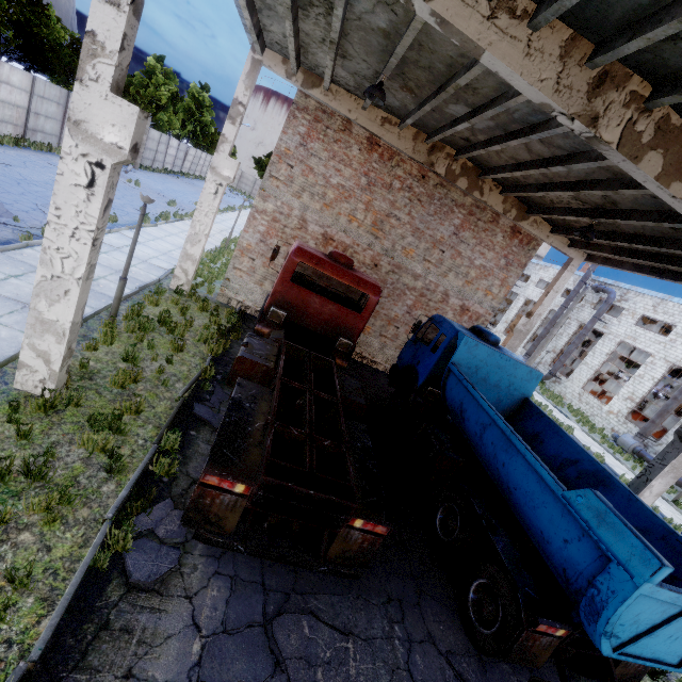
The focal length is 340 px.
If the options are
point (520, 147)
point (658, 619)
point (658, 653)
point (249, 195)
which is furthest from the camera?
point (249, 195)

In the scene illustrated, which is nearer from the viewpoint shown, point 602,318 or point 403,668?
point 403,668

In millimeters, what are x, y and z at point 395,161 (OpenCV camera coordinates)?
(1922, -6290, 11945)

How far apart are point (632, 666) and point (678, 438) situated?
4.92m

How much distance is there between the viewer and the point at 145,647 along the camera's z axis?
3705 millimetres

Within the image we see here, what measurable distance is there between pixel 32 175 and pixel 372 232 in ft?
53.2

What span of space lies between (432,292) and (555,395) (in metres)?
23.6

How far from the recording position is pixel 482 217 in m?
13.0

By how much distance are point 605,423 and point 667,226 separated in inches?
1020

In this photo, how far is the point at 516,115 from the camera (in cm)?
747

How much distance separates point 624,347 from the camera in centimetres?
4581

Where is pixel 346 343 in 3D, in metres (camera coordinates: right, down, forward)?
(0.17, 0.08, 9.95)

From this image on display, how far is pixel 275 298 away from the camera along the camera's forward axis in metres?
9.49

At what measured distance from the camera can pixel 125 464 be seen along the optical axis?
5461mm

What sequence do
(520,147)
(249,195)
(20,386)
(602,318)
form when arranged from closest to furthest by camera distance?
(20,386) → (520,147) → (602,318) → (249,195)

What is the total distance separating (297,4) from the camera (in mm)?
6945

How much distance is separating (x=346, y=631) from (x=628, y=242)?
37.6ft

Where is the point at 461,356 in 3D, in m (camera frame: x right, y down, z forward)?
(3.23, 0.41, 9.10)

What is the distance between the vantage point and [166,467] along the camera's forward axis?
5559 mm

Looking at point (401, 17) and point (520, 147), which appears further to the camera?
point (520, 147)

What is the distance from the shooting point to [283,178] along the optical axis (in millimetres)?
11828

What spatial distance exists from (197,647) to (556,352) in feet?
126

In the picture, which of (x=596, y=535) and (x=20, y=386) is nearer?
(x=596, y=535)
